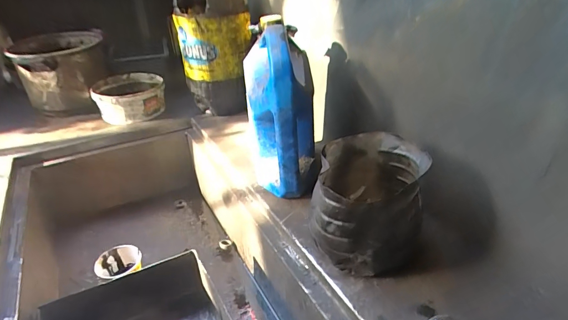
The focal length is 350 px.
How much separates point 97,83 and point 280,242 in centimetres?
77.1

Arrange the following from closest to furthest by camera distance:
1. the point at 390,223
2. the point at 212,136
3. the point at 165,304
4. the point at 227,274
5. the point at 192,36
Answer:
the point at 390,223
the point at 165,304
the point at 227,274
the point at 192,36
the point at 212,136

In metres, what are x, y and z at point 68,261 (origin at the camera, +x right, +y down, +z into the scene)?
(-0.508, 0.239, 0.823)

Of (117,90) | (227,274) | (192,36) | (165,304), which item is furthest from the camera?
(117,90)

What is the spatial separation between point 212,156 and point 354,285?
540mm

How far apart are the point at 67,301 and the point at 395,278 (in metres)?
0.563

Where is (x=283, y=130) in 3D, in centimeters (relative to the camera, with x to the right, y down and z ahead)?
(-0.1, -4.8, 57.5)

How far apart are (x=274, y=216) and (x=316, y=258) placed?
0.422 feet

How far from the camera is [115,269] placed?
74.9 cm

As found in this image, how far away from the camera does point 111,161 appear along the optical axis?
113.5cm

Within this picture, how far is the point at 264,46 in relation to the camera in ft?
2.151

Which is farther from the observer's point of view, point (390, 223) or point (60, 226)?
point (60, 226)

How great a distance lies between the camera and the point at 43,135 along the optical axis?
95.2 centimetres

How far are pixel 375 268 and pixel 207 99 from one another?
27.17 inches

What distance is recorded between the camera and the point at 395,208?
1.503 ft

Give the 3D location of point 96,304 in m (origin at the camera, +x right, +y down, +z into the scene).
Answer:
(-0.339, 0.262, 0.632)

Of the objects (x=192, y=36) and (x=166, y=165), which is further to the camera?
(x=166, y=165)

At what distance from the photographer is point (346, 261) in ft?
1.639

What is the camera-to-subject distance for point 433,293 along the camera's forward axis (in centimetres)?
49.7

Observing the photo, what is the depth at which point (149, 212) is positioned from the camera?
39.07 inches

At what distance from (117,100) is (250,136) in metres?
0.381

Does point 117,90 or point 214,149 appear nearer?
point 214,149

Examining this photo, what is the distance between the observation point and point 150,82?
1.096 metres
